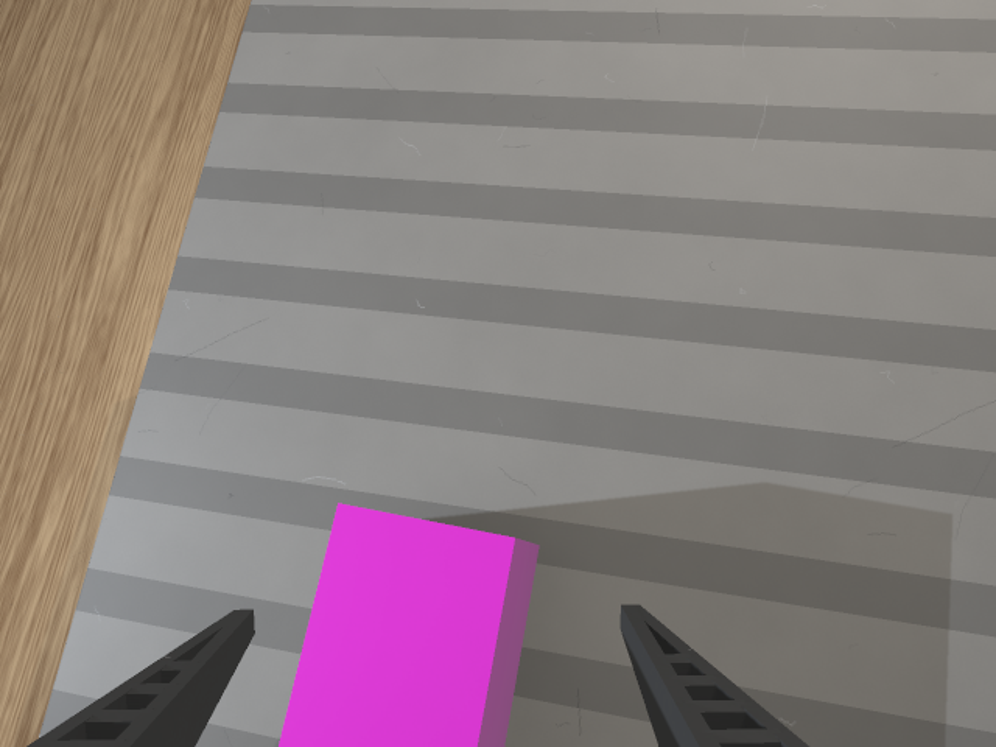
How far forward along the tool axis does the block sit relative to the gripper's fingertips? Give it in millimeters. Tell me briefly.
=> Approximately 28 millimetres.
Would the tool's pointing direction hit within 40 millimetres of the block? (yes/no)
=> yes
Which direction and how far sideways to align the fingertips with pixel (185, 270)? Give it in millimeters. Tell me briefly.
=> 127 millimetres to the left to line up with pixel (185, 270).
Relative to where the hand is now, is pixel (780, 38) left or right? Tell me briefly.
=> right
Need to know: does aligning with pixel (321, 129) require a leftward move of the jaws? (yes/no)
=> yes
